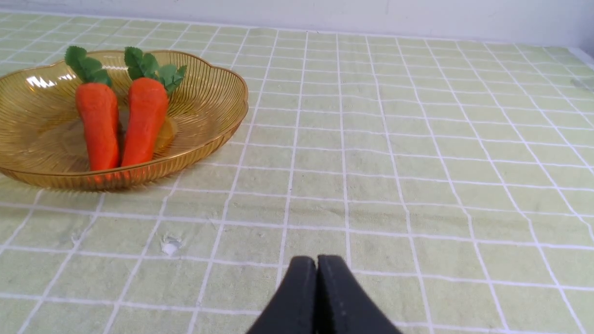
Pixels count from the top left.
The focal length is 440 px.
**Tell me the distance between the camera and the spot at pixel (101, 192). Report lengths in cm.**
~36.4 cm

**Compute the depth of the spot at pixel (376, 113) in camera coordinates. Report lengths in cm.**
~50.6 cm

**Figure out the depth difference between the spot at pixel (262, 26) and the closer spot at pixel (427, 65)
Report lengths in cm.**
~11.3 cm

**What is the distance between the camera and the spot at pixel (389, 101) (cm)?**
~53.2 cm

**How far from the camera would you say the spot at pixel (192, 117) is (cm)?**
~47.4 cm

